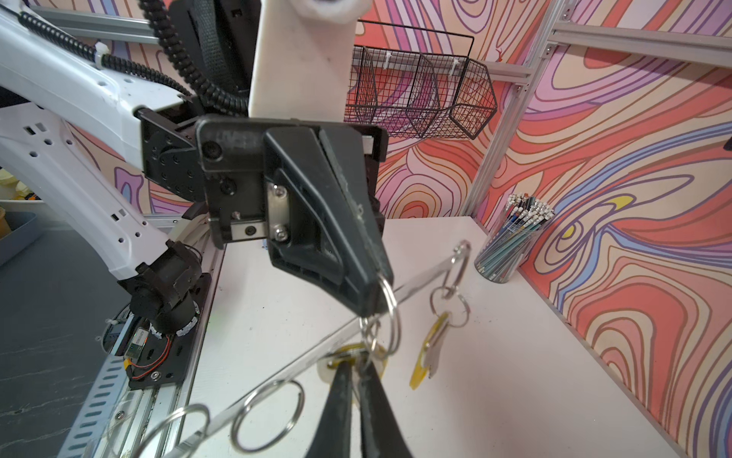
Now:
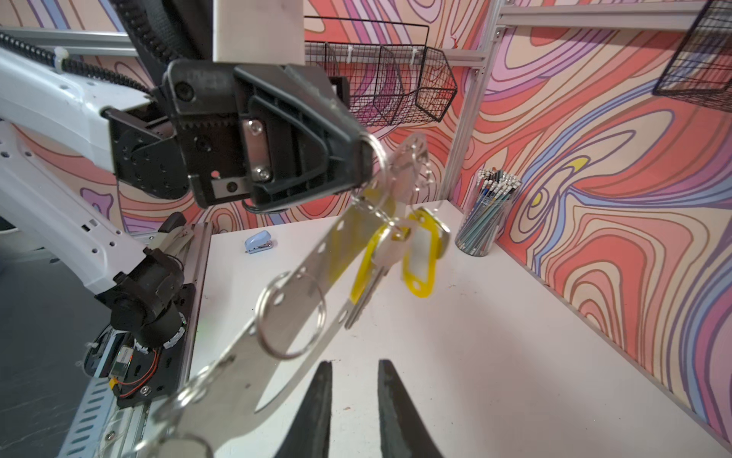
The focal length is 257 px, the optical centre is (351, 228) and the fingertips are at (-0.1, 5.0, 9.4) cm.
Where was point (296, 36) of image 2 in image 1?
[338, 89]
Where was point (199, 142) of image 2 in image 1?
[224, 185]
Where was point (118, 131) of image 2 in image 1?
[149, 131]
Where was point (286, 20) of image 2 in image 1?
[330, 73]
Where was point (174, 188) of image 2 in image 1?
[198, 194]
